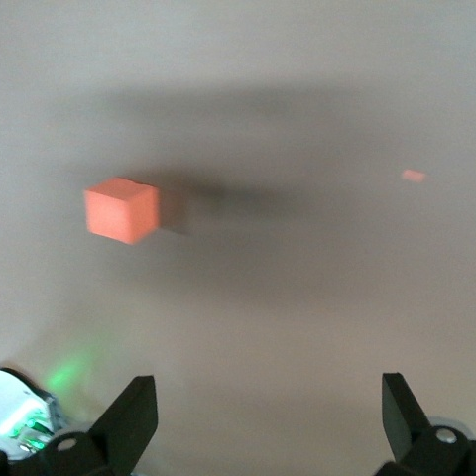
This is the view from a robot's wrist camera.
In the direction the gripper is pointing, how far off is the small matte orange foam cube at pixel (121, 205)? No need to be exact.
26 centimetres
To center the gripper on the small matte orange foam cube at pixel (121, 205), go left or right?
Left
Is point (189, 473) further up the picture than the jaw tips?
No
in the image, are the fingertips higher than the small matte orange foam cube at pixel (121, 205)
No
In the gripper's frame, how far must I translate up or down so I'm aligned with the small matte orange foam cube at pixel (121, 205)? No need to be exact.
7 centimetres up
